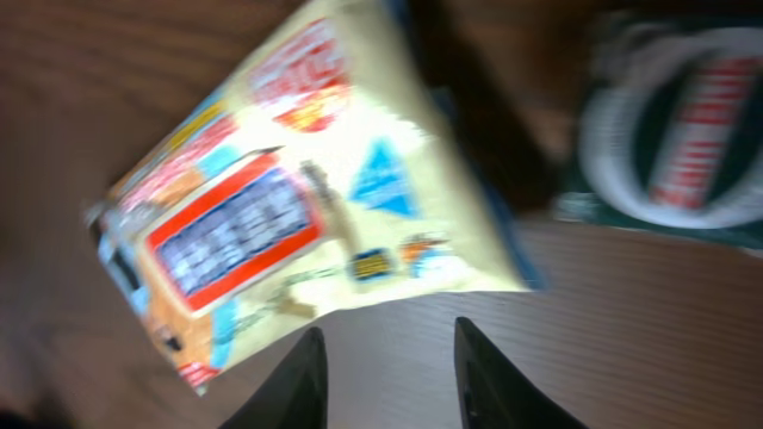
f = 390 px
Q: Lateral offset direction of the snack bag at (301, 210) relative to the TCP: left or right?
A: left
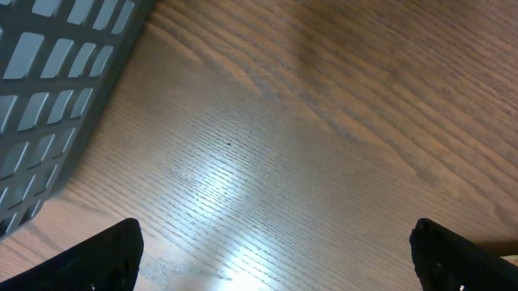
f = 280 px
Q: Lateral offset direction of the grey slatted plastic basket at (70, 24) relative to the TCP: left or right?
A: left
